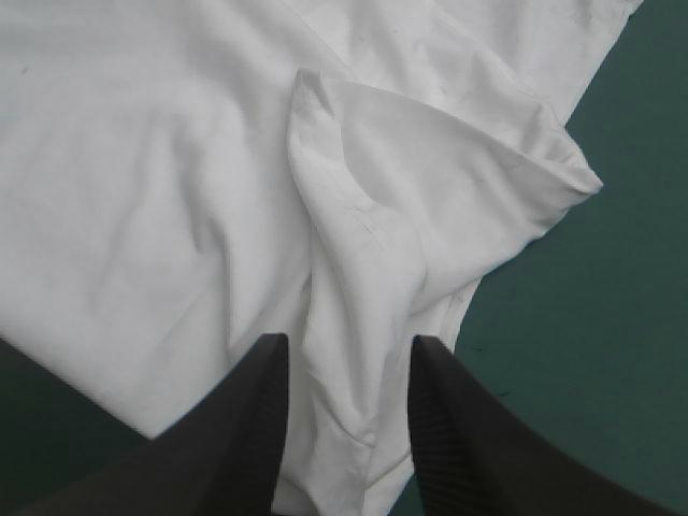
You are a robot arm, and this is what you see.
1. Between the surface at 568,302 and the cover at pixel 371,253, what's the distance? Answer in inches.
Roughly 4.2 in.
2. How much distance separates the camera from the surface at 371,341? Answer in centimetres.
Roughly 21.3 cm.
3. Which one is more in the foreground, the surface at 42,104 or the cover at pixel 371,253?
The cover at pixel 371,253.
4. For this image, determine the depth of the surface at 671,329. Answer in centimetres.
Roughly 26.3 cm.
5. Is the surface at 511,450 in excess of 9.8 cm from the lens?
No.
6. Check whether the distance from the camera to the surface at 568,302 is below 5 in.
No.
